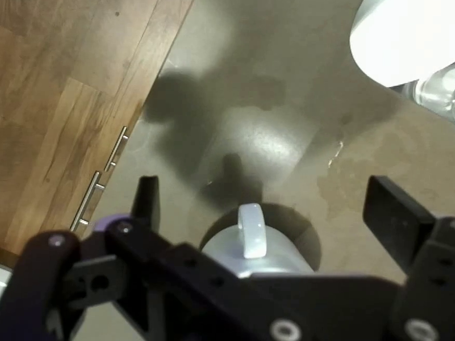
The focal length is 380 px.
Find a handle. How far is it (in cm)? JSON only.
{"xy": [249, 214], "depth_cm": 22.6}
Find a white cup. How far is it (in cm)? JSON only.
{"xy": [251, 249], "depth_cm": 22.4}
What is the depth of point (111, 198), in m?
0.274
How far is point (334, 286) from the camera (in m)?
0.091
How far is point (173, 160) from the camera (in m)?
0.266
